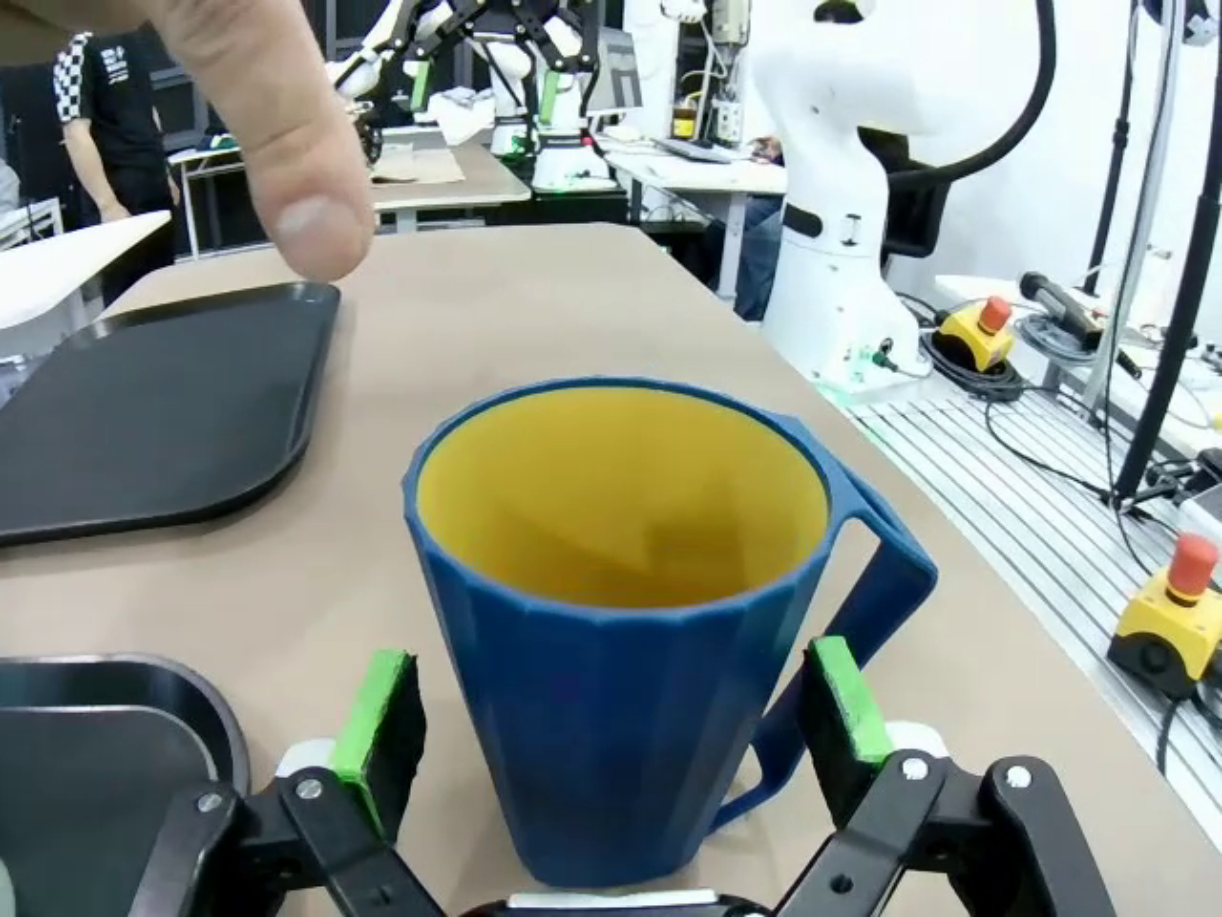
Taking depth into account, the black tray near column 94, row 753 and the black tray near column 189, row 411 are 25.3 centimeters apart.
